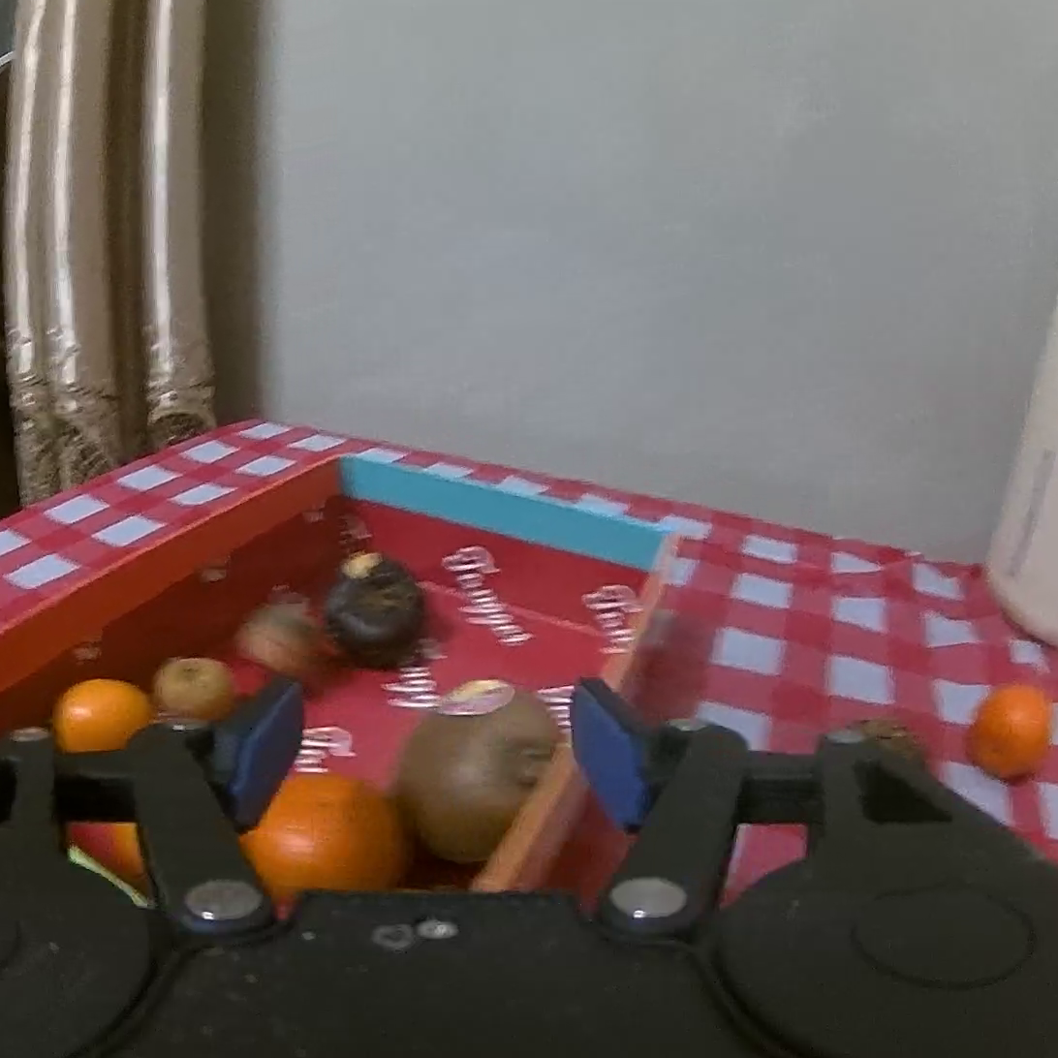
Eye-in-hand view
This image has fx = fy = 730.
[request] gripper aperture needed for the dark fruit at (373, 610) (centimeters)? Leave out the unit.
[reply] 4.2
[request] camera to the dark fruit at (373, 610) distance pls
Answer in centimeters. Leave out the unit.
[reply] 28.8
[request] what depth is the kiwi at (476, 755) at
Answer in centimeters. Leave out the unit.
[reply] 17.9
[request] At what distance from the camera does the brown fruit at (191, 685) appear (centimeters)? Leave out the unit.
[reply] 23.7
